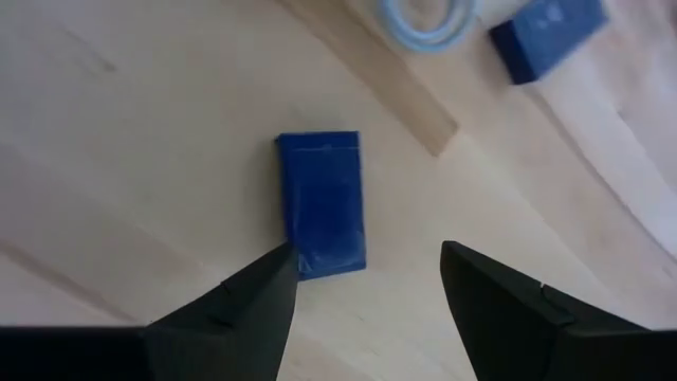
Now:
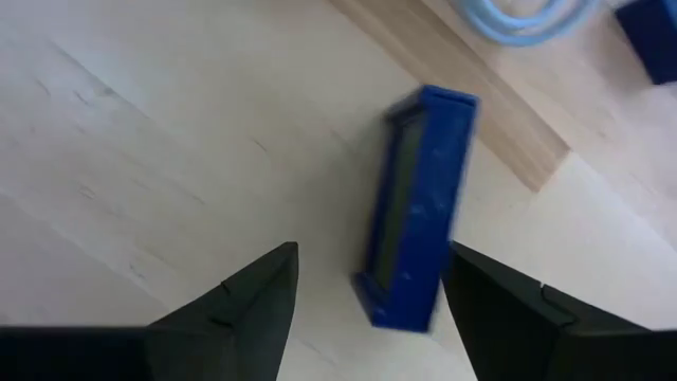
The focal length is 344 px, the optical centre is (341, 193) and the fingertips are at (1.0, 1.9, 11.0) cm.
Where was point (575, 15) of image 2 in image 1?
[461, 29]
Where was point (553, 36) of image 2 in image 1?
[448, 45]
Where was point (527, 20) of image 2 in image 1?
[430, 34]
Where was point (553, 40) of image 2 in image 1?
[447, 48]
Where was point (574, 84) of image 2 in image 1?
[462, 80]
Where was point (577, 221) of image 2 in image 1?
[463, 179]
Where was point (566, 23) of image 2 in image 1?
[455, 35]
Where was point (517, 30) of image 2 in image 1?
[424, 41]
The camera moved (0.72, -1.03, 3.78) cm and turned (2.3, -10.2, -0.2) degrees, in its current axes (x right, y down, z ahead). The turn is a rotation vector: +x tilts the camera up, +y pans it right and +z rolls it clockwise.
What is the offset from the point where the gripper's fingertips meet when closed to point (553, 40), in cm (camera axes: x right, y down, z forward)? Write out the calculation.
Match in image 1: (447, 48)
Lens distortion: small
Without the rotation = (447, 48) rotated by (-2.3, 10.2, 0.2) degrees = (517, 54)
Disparity in x = 517 − 553 = -36 px
Pixels from centre = 517 − 341 = 176 px
Depth = (focal length × move right − pixels from centre × move ahead) / disparity = (344 × 0.72 − 176 × 3.78) / (-36) = (247.68 − 665.28) / (-36) = -417.6 / (-36) = 11.6 cm
Right of the camera ≈ 7.3 cm
Down from the camera ≈ -5.2 cm
Offset = (right, down, depth) − fingertips = (7.3, -5.2, 11.6) − (1.0, 1.9, 11.0) = (6.3, -7.1, 0.6) cm
Would closing now pinch that exact spot? no
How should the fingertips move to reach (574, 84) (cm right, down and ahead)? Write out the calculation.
Match in image 1: (462, 80)
Lens distortion: small, but the point shifts too little to triangulate reliably
Depth by eye ≈ 11.9 cm
Right of the camera ≈ 8.2 cm
Down from the camera ≈ -3.9 cm
Offset = (right, down, depth) − fingertips = (8.2, -3.9, 11.9) − (1.0, 1.9, 11.0) = (7.2, -5.8, 0.9) cm
Would closing now pinch that exact spot? no
